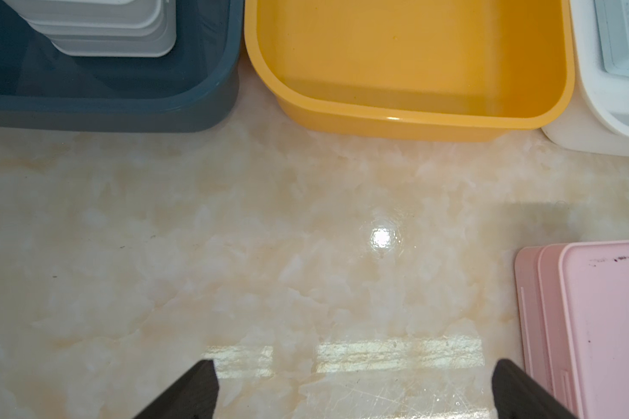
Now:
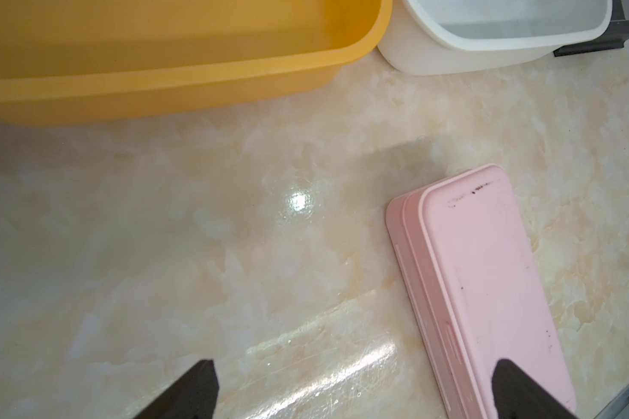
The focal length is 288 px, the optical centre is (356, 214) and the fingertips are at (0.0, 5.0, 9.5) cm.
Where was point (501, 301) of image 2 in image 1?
[627, 373]
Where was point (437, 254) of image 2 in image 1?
[569, 302]
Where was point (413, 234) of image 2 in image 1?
[546, 279]
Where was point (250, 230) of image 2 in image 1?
[406, 234]
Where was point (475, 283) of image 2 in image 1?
[604, 343]
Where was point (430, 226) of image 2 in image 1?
[568, 276]
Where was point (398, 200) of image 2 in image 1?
[531, 248]
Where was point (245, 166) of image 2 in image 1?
[414, 186]
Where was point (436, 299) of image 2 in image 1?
[557, 344]
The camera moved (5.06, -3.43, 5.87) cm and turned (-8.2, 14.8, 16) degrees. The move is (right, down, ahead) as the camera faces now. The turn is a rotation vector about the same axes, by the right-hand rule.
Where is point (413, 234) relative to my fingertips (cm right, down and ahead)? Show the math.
Same point in image 1: (546, 279)
Lens distortion: small
With the camera's turn undone = (546, 279) rotated by (8.2, -14.8, -16) degrees = (456, 194)
Disparity in x = 456 - 413 = 43 px
Pixels from centre = 456 - 356 = 100 px
Depth = (focal length * move right - pixels from centre * move ahead) / disparity = (288 * 5.06 - 100 * 5.87) / 43 = (1457.28 - 587) / 43 = 870.28 / 43 = 20.2 cm
Right of the camera = (x - centre x) * depth / focal length = (413 - 356) * 20.2 / 288 = 4.0 cm
Down from the camera = (y - centre y) * depth / focal length = (234 - 214) * 20.2 / 288 = 1.4 cm
From the fingertips = (right, down, depth) - fingertips = (4.0, 1.4, 20.2) - (0.0, 5.0, 9.5) = (4.0, -3.6, 10.7) cm
Would closing now pinch that exact spot? no
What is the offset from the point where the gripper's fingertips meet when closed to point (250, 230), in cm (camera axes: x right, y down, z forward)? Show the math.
Same point in image 1: (406, 234)
Lens distortion: small
With the camera's turn undone = (406, 234) rotated by (8.2, -14.8, -16) degrees = (330, 189)
Disparity in x = 330 - 250 = 80 px
Pixels from centre = 330 - 356 = -26 px
Depth = (focal length * move right - pixels from centre * move ahead) / disparity = (288 * 5.06 - (-26) * 5.87) / 80 = (1457.28 - (-152.62)) / 80 = 1609.9 / 80 = 20.1 cm
Right of the camera = (x - centre x) * depth / focal length = (250 - 356) * 20.1 / 288 = -7.4 cm
Down from the camera = (y - centre y) * depth / focal length = (230 - 214) * 20.1 / 288 = 1.1 cm
From the fingertips = (right, down, depth) - fingertips = (-7.4, 1.1, 20.1) - (0.0, 5.0, 9.5) = (-7.4, -3.9, 10.6) cm
Would closing now pinch that exact spot? no
